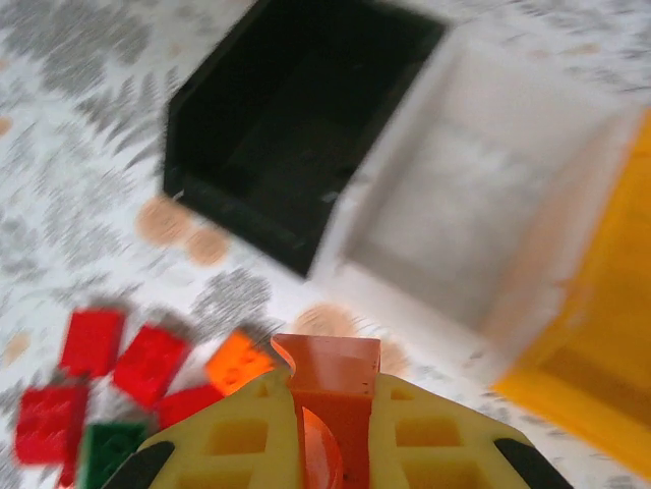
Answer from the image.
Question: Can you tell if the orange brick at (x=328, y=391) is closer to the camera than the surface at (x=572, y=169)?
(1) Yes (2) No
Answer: (1)

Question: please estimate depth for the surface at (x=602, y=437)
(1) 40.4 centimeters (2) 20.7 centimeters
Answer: (2)

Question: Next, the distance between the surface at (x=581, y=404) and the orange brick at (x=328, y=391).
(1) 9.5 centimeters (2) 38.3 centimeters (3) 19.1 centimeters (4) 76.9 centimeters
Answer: (3)

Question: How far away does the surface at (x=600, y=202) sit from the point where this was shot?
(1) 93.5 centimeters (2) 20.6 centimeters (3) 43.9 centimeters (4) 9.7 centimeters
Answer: (2)

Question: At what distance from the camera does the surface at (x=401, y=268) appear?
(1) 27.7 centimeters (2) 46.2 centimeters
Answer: (1)

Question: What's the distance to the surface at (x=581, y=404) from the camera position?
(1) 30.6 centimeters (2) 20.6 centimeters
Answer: (2)

